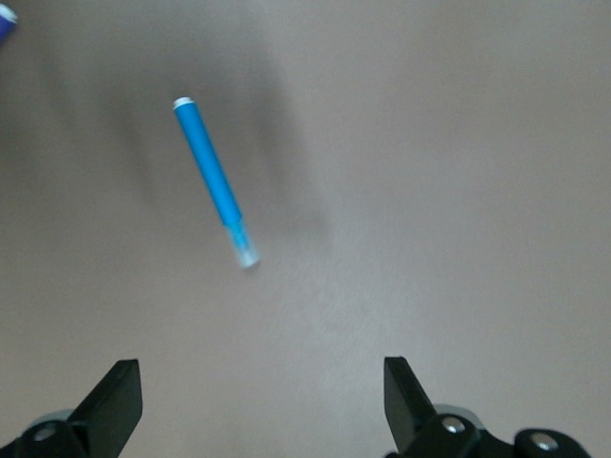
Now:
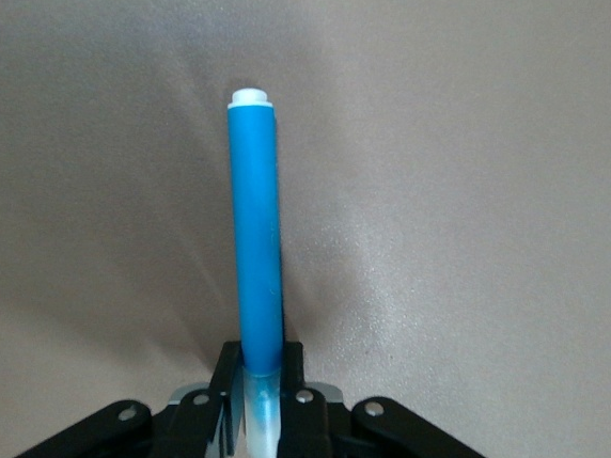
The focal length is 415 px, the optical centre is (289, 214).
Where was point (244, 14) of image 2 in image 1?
[259, 47]
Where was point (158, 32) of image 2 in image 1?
[218, 50]
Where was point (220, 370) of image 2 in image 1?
on the gripper
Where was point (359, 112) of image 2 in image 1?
[306, 100]
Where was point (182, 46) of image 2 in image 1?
[228, 58]
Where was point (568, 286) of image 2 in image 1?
[403, 202]
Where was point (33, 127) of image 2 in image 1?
[154, 85]
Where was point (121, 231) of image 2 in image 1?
[186, 139]
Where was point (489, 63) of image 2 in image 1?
[372, 85]
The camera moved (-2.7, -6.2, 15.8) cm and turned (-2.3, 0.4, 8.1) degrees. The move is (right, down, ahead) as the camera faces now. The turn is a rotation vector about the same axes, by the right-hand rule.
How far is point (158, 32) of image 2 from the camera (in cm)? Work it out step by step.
Same point in image 1: (218, 50)
Lens distortion: small
Corrected for the turn = (218, 50) rotated by (2.3, -0.4, -8.1) degrees = (190, 42)
Shift in x = 190 − 158 = 32 px
Pixels from centre = 190 − 289 = -99 px
Depth = (focal length × move right − pixels from centre × move ahead) ÷ shift = (415 × (-2.7) − (-99) × 15.8) ÷ 32 = (-1120.5 − (-1564.2)) ÷ 32 = 443.7 ÷ 32 = 13.9 cm
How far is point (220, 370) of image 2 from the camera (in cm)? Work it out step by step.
Same point in image 1: it moves with the camera, so can't triangulate
Depth by eye ≈ 13.7 cm
